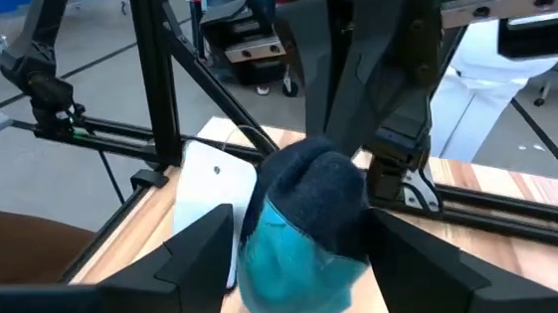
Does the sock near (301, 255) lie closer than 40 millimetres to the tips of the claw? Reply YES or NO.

YES.

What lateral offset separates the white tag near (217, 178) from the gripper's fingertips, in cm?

3 centimetres to the left.

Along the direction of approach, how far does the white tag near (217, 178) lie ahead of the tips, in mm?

14 millimetres.

